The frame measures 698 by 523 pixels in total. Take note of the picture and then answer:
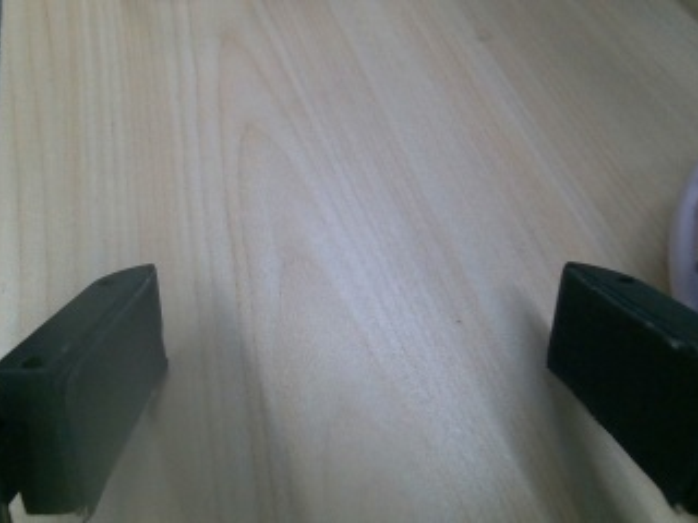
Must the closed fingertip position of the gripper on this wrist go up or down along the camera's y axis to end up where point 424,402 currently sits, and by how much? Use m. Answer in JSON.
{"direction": "down", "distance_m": 0.023}

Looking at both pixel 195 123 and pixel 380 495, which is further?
pixel 195 123

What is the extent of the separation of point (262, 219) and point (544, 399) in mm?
75

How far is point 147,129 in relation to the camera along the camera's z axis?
0.130 m

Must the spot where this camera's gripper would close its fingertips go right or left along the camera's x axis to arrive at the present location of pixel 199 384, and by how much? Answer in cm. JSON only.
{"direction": "left", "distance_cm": 3.2}

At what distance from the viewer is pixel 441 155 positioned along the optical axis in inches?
5.13

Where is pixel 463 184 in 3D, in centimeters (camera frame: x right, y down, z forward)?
(3.0, -2.0, 12.6)

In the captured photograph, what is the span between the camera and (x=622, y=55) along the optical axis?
153 millimetres

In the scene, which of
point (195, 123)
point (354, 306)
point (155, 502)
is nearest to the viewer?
point (155, 502)

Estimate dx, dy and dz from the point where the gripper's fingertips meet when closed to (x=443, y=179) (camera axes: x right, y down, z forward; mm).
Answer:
(24, -28, 14)

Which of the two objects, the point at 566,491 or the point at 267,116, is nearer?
the point at 566,491

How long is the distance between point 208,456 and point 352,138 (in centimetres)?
8.8

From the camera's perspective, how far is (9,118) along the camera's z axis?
5.10 inches

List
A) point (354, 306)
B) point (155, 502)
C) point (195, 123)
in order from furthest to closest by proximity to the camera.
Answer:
point (195, 123) > point (354, 306) > point (155, 502)

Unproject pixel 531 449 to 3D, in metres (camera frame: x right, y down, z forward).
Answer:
(0.035, 0.037, 0.095)

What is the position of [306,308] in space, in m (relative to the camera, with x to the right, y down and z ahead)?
(-0.010, 0.011, 0.107)

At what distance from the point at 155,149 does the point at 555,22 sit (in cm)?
13.3

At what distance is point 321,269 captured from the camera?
0.367 feet

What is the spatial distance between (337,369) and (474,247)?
45mm

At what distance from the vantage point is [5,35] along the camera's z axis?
146 millimetres

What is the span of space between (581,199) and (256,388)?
9.3 cm

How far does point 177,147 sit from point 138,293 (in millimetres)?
64

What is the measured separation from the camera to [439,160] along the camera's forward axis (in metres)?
0.130

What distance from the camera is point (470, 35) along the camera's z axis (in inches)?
6.11

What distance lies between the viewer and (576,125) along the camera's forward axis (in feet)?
0.452

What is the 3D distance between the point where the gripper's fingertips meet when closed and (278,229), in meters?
0.023
